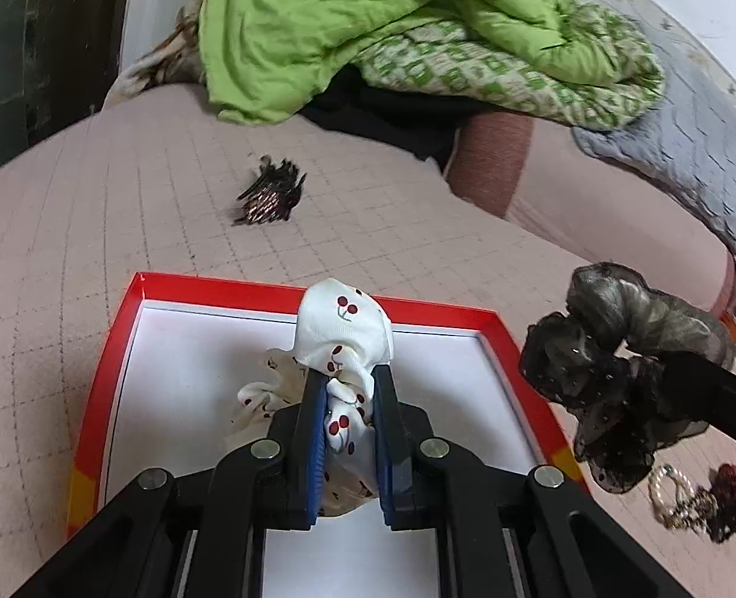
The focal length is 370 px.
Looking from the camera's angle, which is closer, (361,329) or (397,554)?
(361,329)

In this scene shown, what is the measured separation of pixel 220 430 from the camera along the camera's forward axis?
0.170 m

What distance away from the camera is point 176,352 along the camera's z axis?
19.3cm

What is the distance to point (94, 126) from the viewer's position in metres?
0.361

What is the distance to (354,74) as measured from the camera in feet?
1.676

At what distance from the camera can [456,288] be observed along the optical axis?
1.147 ft

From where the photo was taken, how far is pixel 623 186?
52.8 cm

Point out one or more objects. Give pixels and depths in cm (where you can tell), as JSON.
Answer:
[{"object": "grey pillow", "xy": [685, 144]}, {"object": "red-rimmed white box", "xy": [185, 361], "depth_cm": 19.1}, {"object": "grey scrunchie", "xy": [624, 361]}]

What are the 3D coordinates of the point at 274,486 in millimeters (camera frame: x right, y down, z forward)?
(-20, 42, 73)

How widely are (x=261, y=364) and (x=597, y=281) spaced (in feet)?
0.587

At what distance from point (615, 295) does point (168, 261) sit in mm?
279

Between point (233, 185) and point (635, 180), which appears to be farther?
point (635, 180)

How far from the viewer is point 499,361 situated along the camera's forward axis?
27.4cm

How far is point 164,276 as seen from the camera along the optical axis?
199 millimetres

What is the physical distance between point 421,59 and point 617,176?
39.4cm

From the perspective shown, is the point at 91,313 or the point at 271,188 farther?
the point at 271,188

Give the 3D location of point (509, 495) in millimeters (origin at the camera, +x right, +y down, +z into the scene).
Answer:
(31, 42, 68)

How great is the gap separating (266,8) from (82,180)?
1.155 feet
